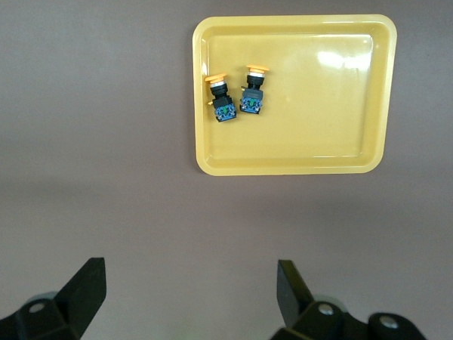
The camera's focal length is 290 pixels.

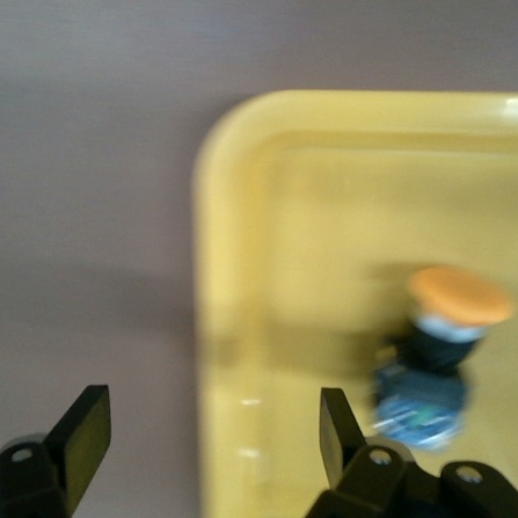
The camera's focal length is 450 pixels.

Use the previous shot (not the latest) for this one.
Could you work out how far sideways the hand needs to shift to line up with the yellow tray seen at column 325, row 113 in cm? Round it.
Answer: Just about 22 cm right.
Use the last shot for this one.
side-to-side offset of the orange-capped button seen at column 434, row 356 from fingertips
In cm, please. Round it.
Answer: That's 9 cm right.
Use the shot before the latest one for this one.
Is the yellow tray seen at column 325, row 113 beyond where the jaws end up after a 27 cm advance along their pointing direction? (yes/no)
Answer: yes
